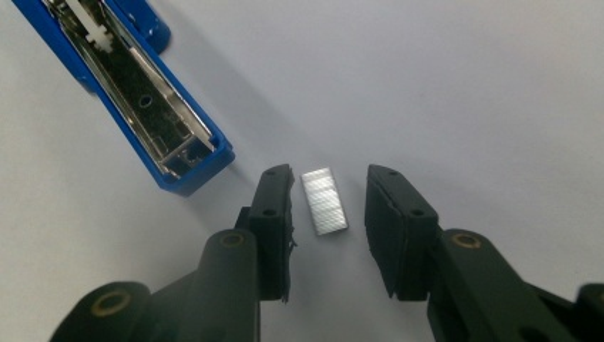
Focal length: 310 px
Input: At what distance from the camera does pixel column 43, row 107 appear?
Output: 0.151 m
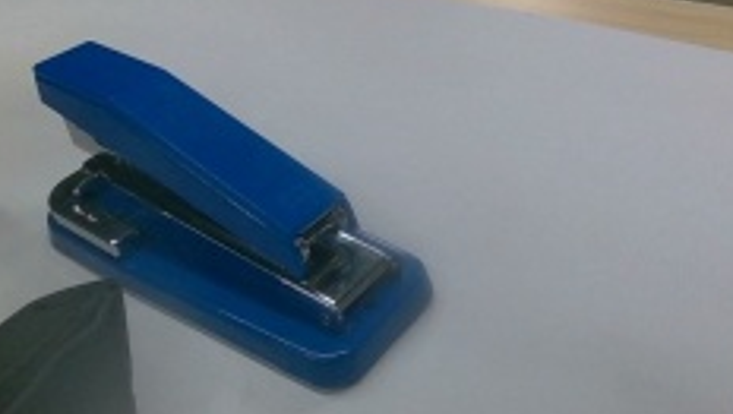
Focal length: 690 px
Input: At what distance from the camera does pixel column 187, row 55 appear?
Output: 0.352 m
